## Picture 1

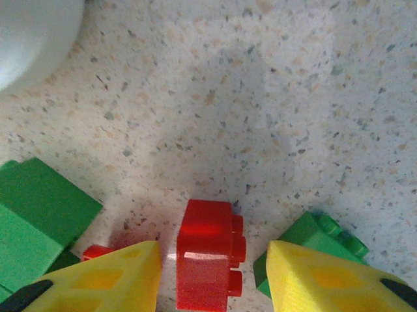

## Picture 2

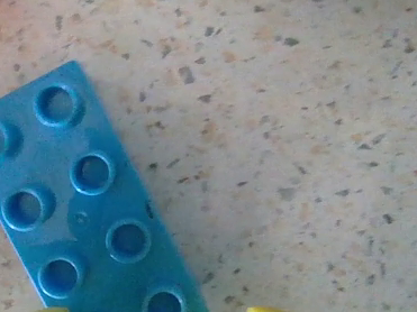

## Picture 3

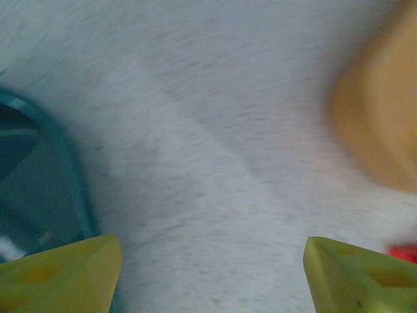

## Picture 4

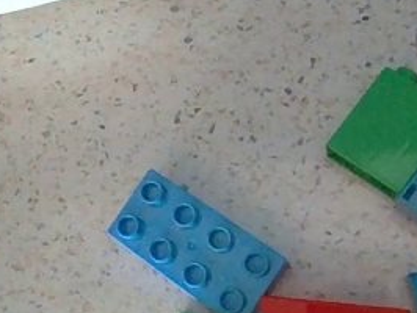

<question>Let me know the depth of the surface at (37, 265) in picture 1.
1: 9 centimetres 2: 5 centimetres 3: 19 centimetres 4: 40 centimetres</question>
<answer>1</answer>
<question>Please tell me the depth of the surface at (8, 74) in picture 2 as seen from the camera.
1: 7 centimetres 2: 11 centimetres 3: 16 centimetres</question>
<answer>2</answer>
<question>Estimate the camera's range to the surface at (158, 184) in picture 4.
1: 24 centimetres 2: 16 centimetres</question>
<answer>1</answer>
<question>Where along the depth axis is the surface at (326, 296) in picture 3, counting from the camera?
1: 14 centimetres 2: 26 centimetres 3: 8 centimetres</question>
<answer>3</answer>
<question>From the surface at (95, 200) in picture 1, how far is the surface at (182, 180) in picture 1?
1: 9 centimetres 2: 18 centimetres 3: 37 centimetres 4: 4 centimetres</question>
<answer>4</answer>
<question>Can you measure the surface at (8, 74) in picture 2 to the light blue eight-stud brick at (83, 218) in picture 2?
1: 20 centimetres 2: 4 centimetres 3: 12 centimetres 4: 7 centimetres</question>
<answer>2</answer>
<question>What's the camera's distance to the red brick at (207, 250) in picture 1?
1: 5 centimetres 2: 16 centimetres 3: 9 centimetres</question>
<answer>3</answer>
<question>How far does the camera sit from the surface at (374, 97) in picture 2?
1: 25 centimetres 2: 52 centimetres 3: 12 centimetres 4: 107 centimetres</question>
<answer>3</answer>
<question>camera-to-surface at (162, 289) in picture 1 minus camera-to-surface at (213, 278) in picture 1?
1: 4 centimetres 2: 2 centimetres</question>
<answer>1</answer>
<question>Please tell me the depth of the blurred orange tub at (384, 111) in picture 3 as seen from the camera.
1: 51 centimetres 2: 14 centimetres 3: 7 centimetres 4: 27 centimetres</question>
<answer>4</answer>
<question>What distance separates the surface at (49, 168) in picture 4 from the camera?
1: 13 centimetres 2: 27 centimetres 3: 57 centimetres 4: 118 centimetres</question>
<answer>2</answer>
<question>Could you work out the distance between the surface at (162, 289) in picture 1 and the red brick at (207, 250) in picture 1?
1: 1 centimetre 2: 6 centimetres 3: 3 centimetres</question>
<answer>2</answer>
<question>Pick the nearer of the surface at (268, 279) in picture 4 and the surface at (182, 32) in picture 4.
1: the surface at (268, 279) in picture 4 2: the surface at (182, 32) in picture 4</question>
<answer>1</answer>
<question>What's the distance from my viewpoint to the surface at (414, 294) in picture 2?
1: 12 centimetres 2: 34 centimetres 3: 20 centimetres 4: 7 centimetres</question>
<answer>1</answer>
